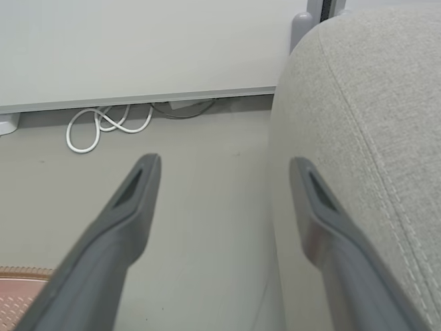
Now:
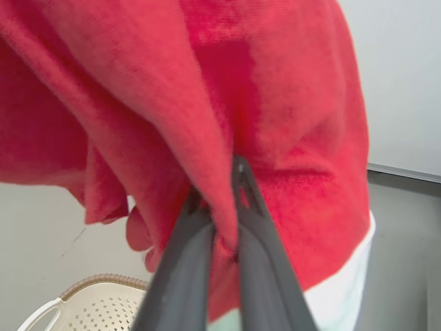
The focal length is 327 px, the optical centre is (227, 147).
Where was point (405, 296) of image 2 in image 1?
[265, 201]
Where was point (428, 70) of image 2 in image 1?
out of view
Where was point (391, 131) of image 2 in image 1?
[218, 51]
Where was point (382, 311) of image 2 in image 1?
[246, 221]
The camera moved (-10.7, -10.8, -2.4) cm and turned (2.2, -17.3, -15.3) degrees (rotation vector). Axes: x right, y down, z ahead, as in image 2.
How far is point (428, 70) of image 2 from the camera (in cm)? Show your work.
Same point in image 1: out of view, so can't triangulate
Depth by eye ~ 55.8 cm
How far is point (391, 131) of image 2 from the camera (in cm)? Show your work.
Same point in image 1: (218, 51)
Lens distortion: small
Without the rotation = (218, 51) rotated by (-2.2, 17.3, 15.3) degrees = (343, 75)
Parallax in y = 75 - 131 = -56 px
Pixels from centre = 75 - 147 = -72 px
Depth = (focal length * move down - pixels from centre * move ahead) / parallax = (327 * (-10.8) - (-72) * (-2.4)) / (-56) = (-3531.6 - 172.8) / (-56) = -3704.4 / (-56) = 66.2 cm
